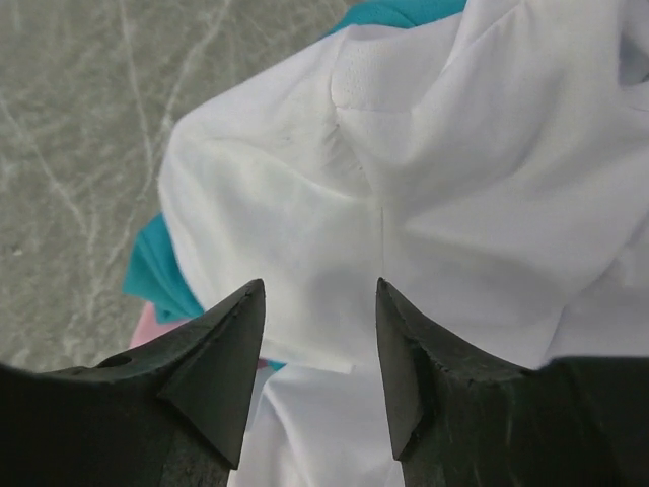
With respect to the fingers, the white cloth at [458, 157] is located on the right.
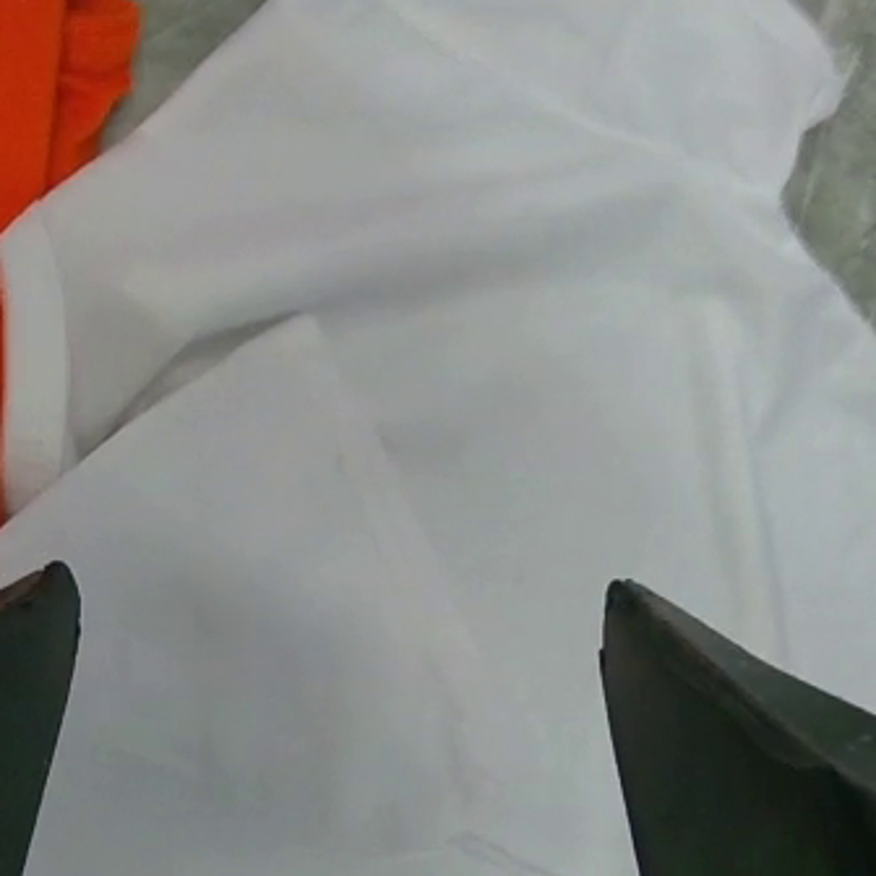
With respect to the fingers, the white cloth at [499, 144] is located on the right.
